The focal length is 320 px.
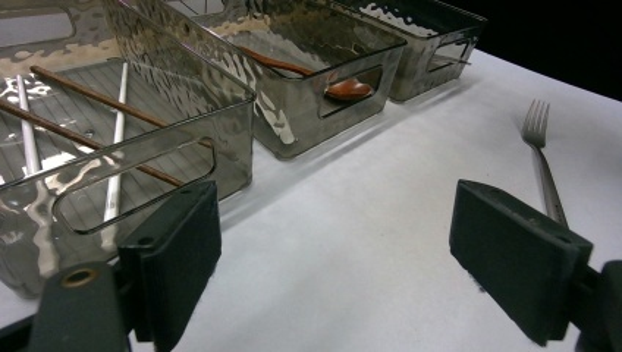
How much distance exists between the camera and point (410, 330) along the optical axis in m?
0.181

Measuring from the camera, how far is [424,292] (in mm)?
199

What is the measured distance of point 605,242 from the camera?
0.249m

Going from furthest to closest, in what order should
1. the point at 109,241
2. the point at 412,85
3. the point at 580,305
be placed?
1. the point at 412,85
2. the point at 109,241
3. the point at 580,305

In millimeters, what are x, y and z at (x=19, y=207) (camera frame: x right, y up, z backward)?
(-124, -13, -134)

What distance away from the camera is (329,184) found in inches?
10.25

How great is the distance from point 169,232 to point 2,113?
1.027 feet

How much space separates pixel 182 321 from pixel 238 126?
14.3 cm

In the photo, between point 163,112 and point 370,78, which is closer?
point 163,112

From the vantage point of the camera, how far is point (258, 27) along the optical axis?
46.5 cm

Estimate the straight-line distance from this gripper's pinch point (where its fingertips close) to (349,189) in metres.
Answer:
0.146

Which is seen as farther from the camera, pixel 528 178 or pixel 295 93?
pixel 528 178

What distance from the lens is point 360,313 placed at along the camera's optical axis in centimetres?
18.5

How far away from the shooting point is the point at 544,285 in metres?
0.065

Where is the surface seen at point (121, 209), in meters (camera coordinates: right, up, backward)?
(-0.128, -0.022, -0.214)

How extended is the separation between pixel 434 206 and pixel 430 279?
2.73 inches

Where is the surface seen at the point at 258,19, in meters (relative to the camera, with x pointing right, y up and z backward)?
(-0.075, 0.227, -0.460)

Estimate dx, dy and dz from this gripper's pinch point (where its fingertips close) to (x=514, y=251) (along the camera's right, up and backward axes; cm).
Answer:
(3.7, -1.0, 4.1)

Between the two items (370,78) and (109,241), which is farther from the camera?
(370,78)

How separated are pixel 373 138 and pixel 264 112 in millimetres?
115

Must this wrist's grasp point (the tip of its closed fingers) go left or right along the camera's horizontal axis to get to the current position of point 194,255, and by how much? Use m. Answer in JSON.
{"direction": "left", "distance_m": 0.039}

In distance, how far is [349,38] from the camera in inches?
13.79

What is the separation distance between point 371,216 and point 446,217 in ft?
0.199

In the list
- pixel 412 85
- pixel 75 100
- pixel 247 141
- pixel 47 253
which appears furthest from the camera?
pixel 412 85

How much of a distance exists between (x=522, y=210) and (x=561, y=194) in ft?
0.899

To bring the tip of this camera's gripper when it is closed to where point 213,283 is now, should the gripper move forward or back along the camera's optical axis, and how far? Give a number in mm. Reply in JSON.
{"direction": "forward", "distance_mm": 74}

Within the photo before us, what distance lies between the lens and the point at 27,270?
154mm
